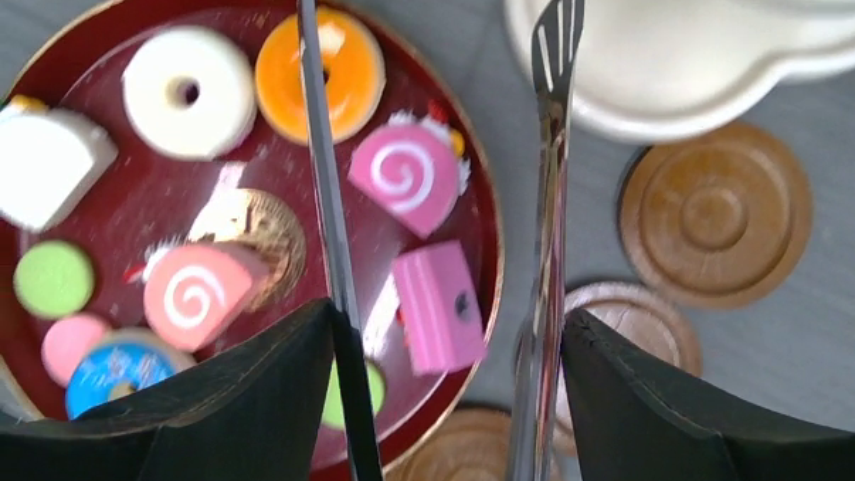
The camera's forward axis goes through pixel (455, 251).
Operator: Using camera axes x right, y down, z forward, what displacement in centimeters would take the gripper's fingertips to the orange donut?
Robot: -5.1, -12.0, 13.6
